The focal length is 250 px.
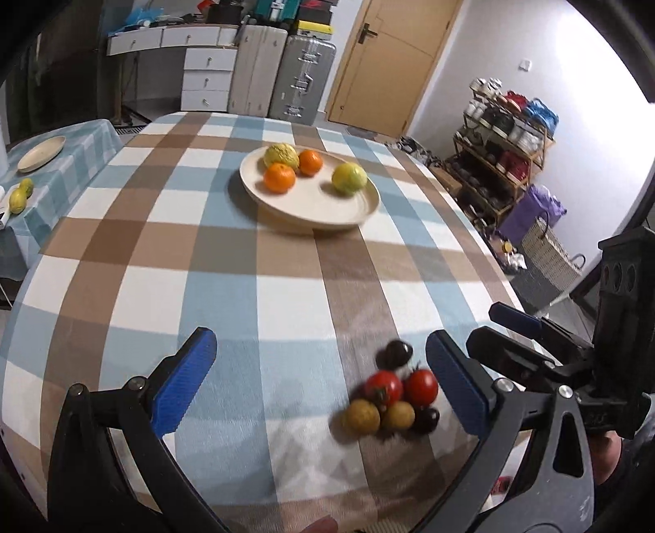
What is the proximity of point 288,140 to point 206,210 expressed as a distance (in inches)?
11.05

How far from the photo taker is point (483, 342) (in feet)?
0.369

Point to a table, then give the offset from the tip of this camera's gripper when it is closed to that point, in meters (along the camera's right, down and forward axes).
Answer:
(135, 262), offset (-0.180, -0.029, 0.066)

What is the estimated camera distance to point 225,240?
9.86 inches

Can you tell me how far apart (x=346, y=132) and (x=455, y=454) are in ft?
7.824

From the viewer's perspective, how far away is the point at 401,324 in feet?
0.790

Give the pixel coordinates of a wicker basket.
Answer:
(548, 250)

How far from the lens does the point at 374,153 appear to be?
56.1cm

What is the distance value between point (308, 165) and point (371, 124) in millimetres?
2414

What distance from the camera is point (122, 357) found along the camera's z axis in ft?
0.453

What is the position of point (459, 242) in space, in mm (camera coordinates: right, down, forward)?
(240, -24, 393)

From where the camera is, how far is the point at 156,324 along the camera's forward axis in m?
0.167

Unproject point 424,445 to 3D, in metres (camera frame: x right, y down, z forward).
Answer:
(0.088, 0.160, 0.156)

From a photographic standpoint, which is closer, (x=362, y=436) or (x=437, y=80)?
(x=362, y=436)

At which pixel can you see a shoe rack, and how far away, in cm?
(503, 151), 123.5 cm

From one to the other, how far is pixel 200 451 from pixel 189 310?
0.375ft

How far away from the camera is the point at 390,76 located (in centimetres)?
193.8

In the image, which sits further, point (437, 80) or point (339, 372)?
point (437, 80)

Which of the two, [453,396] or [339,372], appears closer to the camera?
[453,396]

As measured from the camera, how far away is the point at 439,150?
211.5cm
